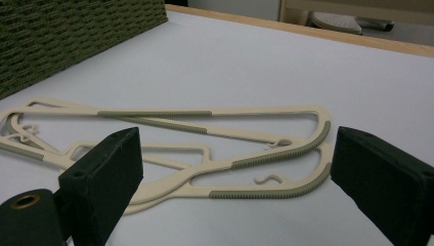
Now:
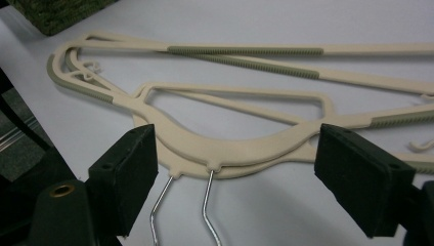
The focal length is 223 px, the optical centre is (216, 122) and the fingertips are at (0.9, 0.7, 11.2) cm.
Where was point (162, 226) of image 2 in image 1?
out of view
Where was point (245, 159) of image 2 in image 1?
[139, 198]
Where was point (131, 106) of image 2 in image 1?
[59, 162]
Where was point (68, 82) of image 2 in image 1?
[4, 144]
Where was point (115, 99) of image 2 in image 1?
[45, 157]
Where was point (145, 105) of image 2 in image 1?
[71, 160]
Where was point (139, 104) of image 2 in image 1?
[66, 160]
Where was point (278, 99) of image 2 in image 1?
[175, 151]
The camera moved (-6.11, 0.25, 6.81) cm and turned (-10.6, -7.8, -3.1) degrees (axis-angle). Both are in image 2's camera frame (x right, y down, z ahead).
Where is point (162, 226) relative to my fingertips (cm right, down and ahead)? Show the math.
In image 1: out of view, so can't triangulate
Estimated depth ≈ 13.4 cm
Right of the camera = (x − centre x) × depth ÷ focal length = (162 − 216) × 13.4 ÷ 223 = -3.2 cm
Down from the camera = (y − centre y) × depth ÷ focal length = (226 − 122) × 13.4 ÷ 223 = 6.2 cm
Offset = (right, down, depth) − fingertips = (-3.2, 6.2, 13.4) − (0.9, 0.7, 11.2) = (-4.1, 5.5, 2.2) cm
Is that point where the fingertips would close? no
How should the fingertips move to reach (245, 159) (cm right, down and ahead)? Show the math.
In image 1: (139, 198)
Lens distortion: small
With the camera's turn undone = (139, 198) rotated by (10.6, 7.8, 3.1) degrees = (172, 149)
Disparity in x = 172 − 245 = -73 px
Pixels from centre = 172 − 216 = -44 px
Depth = (focal length × move right − pixels from centre × move ahead) ÷ disparity = (223 × (-6.11) − (-44) × 6.81) ÷ (-73) = (-1362.53 − (-299.64)) ÷ (-73) = -1062.89 ÷ (-73) = 14.6 cm
Right of the camera = (x − centre x) × depth ÷ focal length = (245 − 216) × 14.6 ÷ 223 = 1.9 cm
Down from the camera = (y − centre y) × depth ÷ focal length = (159 − 122) × 14.6 ÷ 223 = 2.4 cm
Offset = (right, down, depth) − fingertips = (1.9, 2.4, 14.6) − (0.9, 0.7, 11.2) = (1.0, 1.7, 3.4) cm
Is that point where the fingertips would close? no
